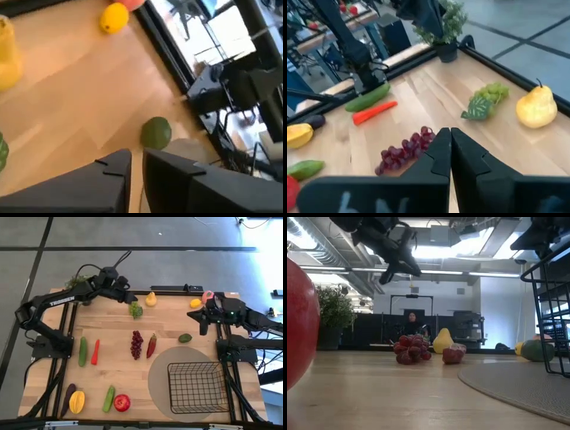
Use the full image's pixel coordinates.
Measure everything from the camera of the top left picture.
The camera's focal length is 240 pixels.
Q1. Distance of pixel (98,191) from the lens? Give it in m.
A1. Its depth is about 0.050 m.

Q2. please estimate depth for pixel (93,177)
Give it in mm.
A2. Its depth is about 63 mm.

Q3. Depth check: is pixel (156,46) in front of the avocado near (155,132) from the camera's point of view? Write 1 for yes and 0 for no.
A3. 0

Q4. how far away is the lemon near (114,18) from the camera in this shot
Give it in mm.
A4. I'd estimate 459 mm.

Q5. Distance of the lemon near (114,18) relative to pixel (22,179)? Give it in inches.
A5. roughly 13.0 in

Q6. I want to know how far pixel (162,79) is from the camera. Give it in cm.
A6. I'd estimate 61.8 cm.

